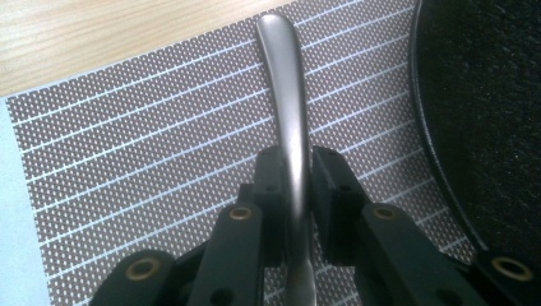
**Question:** Which one is more distant from the lens: the placemat at 126,158 or the point at 310,237?
**Answer:** the placemat at 126,158

**Question:** The slim silver utensil handle at 287,96 is how far from the camera, in millimetres?
**Answer:** about 102 millimeters

**Question:** Of the point at 327,195 and the point at 89,237, which is a longer way from the camera?
**Answer:** the point at 89,237

**Question:** Find the distance between the placemat at 126,158 and the slim silver utensil handle at 287,96. In millimetres, please.
**Answer:** about 69 millimeters

**Question:** What depth would a depth sensor at the camera report for the point at 526,233, in millimetres?
**Answer:** about 92 millimeters

